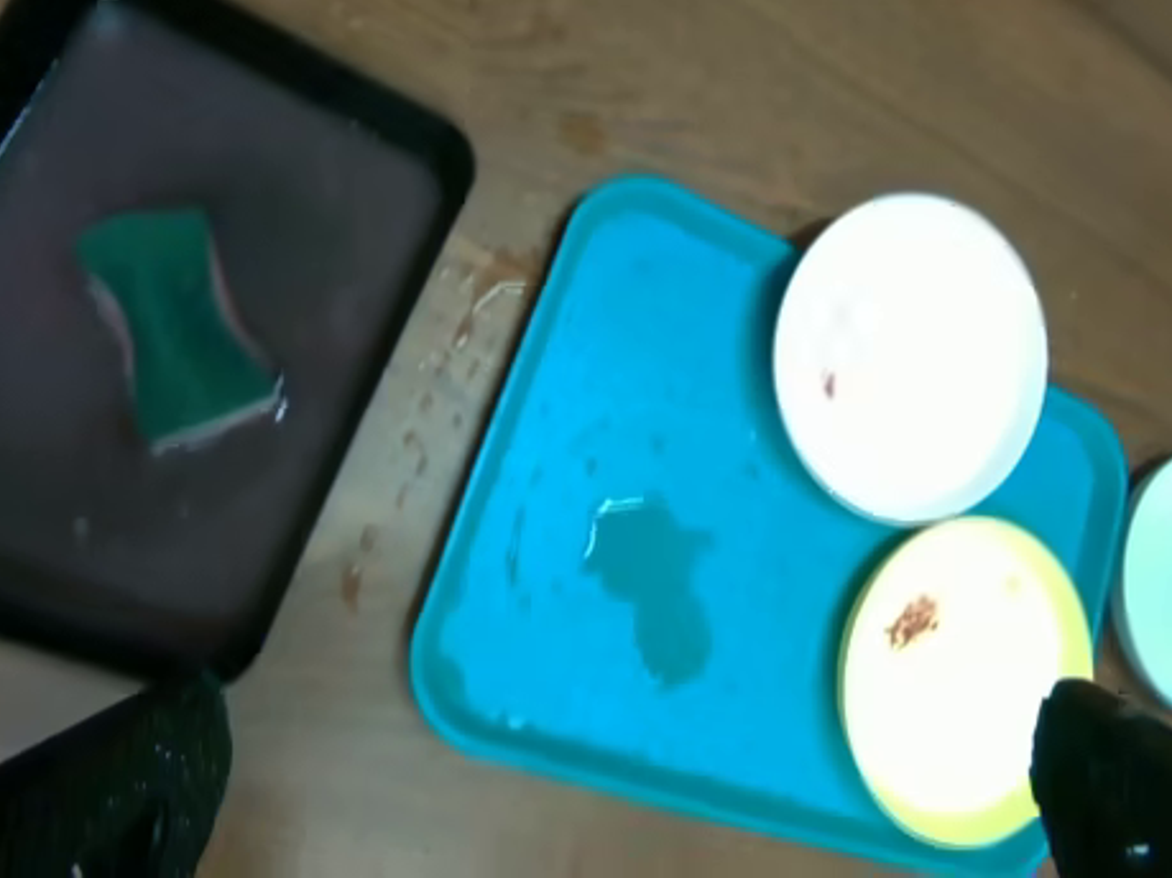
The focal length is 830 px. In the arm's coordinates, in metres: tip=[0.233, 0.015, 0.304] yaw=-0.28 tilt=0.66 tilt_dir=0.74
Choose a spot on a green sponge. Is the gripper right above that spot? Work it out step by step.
Green sponge: pixel (205, 384)
Spot straight below the gripper: (370, 550)
Offset right in the picture ≈ -0.070 m
Offset up in the picture ≈ 0.070 m
Picture right, in the arm's axes = (cos(yaw), sin(yaw)) = (cos(-0.28), sin(-0.28)) = (0.961, -0.276)
Picture up, in the arm's axes = (-sin(yaw), cos(yaw)) = (0.276, 0.961)
Move = offset right · picture right + offset up · picture up = -0.070 · (0.961, -0.276) + 0.070 · (0.276, 0.961) = (-0.048, 0.087) m
New position = tip + move = (0.233, 0.015) + (-0.048, 0.087) = (0.185, 0.102) m
Length of the move = √((-0.048)² + 0.087²) = 0.099 m
Lined up (within 0.02 m)? 0.099 ≥ 0.02, so no
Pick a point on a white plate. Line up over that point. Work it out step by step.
White plate: pixel (910, 327)
Spot straight below the gripper: (370, 550)
Offset right in the picture ≈ 0.301 m
Offset up in the picture ≈ 0.127 m
Picture right, in the arm's axes = (cos(yaw), sin(yaw)) = (cos(-0.28), sin(-0.28)) = (0.961, -0.276)
Picture up, in the arm's axes = (-sin(yaw), cos(yaw)) = (0.276, 0.961)
Move = offset right · picture right + offset up · picture up = 0.301 · (0.961, -0.276) + 0.127 · (0.276, 0.961) = (0.324, 0.039) m
New position = tip + move = (0.233, 0.015) + (0.324, 0.039) = (0.557, 0.054) m
Length of the move = √(0.324² + 0.039²) = 0.326 m
Lined up before the move (within 0.02 m)? 0.326 ≥ 0.02, so no
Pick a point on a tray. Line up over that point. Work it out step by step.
Tray: pixel (6, 519)
Spot straight below the gripper: (370, 550)
Offset right in the picture ≈ -0.142 m
Offset up in the picture ≈ 0.014 m
Picture right, in the arm's axes = (cos(yaw), sin(yaw)) = (cos(-0.28), sin(-0.28)) = (0.961, -0.276)
Picture up, in the arm's axes = (-sin(yaw), cos(yaw)) = (0.276, 0.961)
Move = offset right · picture right + offset up · picture up = -0.142 · (0.961, -0.276) + 0.014 · (0.276, 0.961) = (-0.133, 0.053) m
New position = tip + move = (0.233, 0.015) + (-0.133, 0.053) = (0.100, 0.068) m
Length of the move = √((-0.133)² + 0.053²) = 0.143 m
Lined up before the move (within 0.02 m)? 0.143 ≥ 0.02, so no
